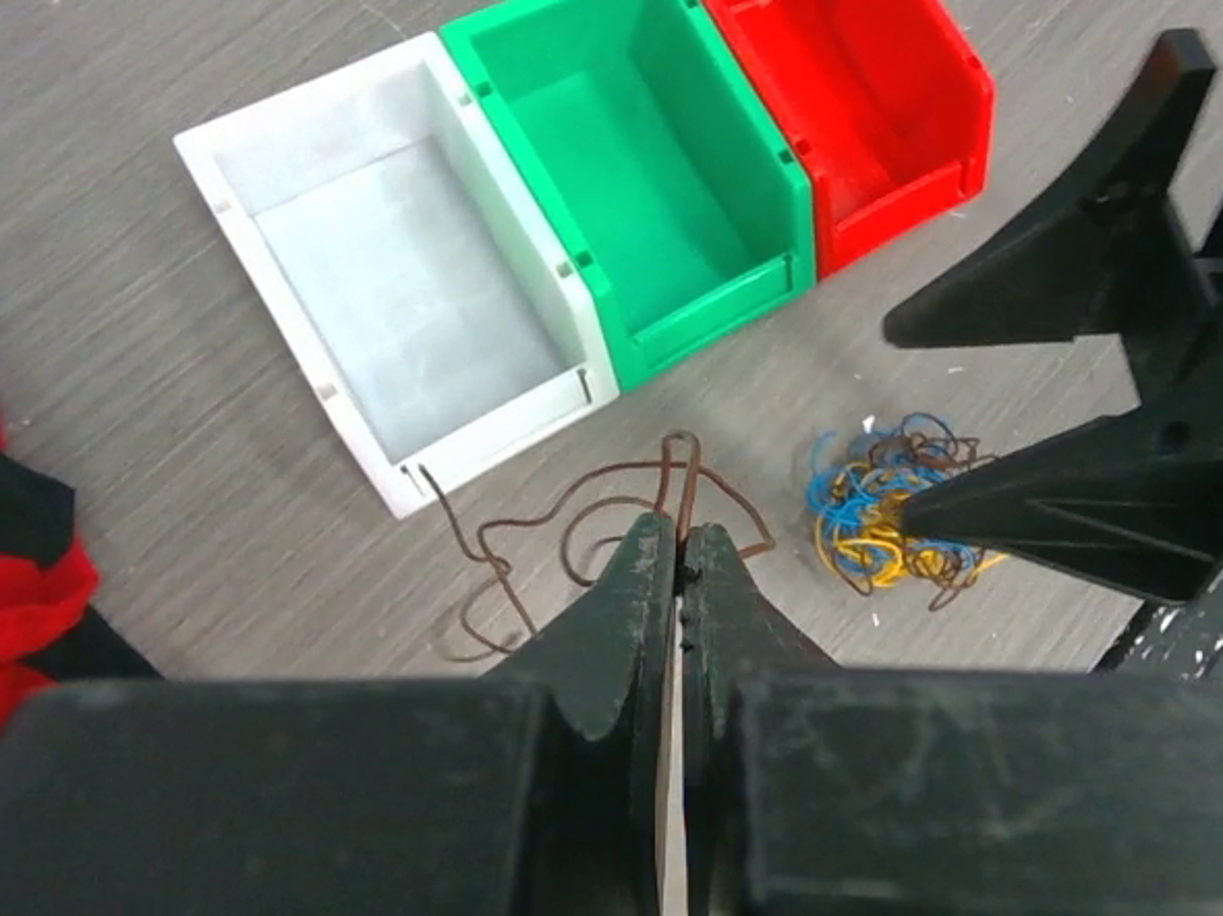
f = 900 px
- To grab the white plastic tray at pixel <355, 175>, should the gripper move toward the left or right side of the image?
- left
- To tow the white plastic tray at pixel <355, 175> toward the nearer side edge of the picture, do you pull it left?
- yes
